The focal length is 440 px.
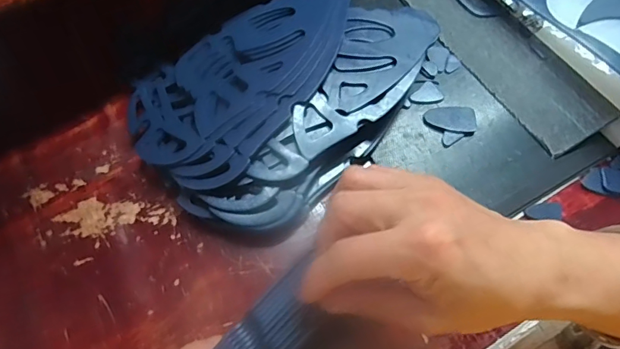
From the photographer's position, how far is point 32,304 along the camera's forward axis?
0.340m

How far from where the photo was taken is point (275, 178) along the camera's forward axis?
1.119 ft

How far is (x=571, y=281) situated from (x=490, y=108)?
0.233 metres

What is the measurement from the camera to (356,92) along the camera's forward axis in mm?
370

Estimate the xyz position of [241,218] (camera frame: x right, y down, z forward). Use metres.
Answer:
(-0.054, 0.034, 0.339)

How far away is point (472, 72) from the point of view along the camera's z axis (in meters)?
0.427

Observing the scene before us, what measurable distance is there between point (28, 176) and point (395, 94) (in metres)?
0.334

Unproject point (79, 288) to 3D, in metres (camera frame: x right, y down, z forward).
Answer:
(-0.183, 0.090, 0.343)

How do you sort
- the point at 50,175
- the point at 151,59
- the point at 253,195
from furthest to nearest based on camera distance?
the point at 151,59
the point at 50,175
the point at 253,195

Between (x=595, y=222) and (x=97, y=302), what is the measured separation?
1.341ft

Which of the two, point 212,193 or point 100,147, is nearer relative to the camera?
point 212,193

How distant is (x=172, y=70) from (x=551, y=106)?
1.160 ft

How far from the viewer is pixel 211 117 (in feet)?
1.189

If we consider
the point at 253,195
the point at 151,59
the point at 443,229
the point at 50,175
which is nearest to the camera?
the point at 443,229

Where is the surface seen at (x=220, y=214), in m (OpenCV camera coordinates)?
(-0.071, 0.031, 0.341)

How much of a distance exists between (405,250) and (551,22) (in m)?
0.317

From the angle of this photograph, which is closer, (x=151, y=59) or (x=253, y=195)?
(x=253, y=195)

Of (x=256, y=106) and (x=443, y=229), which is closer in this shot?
(x=443, y=229)

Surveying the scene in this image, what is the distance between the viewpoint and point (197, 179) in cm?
34.4

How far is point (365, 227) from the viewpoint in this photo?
0.206 meters

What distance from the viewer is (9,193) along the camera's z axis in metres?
0.376

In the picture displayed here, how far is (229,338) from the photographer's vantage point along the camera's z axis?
0.773ft

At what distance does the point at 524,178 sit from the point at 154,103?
332 millimetres
